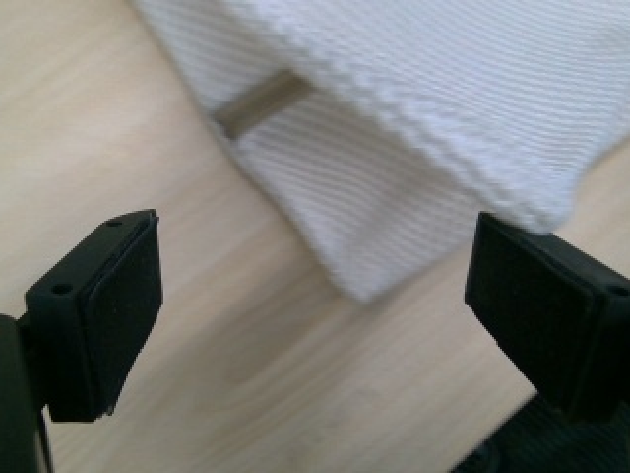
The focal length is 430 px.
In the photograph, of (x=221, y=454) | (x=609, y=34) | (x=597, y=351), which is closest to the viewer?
(x=597, y=351)

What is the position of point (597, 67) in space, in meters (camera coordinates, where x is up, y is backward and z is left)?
(0.068, -0.179, -0.113)

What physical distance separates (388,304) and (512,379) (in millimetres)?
53

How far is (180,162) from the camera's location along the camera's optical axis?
0.155m

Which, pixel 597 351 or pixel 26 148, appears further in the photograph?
pixel 26 148

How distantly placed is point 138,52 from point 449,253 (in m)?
0.140

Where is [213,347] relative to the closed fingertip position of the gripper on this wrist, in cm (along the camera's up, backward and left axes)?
(-3.7, -3.5, 3.8)

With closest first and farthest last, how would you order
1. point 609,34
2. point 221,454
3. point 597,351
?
point 597,351, point 221,454, point 609,34

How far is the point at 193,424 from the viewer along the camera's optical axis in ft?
0.467

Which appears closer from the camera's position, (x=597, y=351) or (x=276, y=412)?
(x=597, y=351)

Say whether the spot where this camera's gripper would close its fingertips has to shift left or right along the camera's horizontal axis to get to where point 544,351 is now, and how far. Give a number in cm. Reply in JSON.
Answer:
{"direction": "right", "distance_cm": 4.0}

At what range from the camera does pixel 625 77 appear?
180 mm

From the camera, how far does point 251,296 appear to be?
15.1 centimetres

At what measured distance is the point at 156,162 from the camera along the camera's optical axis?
0.154m

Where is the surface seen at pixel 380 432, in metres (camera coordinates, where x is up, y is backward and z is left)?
(-0.068, -0.150, -0.023)

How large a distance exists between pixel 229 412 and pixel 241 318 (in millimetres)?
32

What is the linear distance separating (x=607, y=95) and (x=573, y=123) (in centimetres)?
1.9

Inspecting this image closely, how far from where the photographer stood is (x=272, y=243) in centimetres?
15.5

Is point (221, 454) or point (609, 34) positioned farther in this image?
point (609, 34)

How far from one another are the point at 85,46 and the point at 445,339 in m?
0.174

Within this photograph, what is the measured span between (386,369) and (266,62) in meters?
0.121

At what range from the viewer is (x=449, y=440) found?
15.4 centimetres

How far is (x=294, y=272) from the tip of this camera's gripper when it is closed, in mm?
45

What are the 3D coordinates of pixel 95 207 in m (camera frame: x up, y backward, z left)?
(0.010, -0.148, 0.079)

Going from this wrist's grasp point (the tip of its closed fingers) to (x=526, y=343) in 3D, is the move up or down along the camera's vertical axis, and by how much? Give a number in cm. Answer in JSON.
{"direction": "down", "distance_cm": 1.9}

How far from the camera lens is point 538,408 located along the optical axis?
0.161 metres

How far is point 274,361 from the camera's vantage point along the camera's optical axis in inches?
5.87
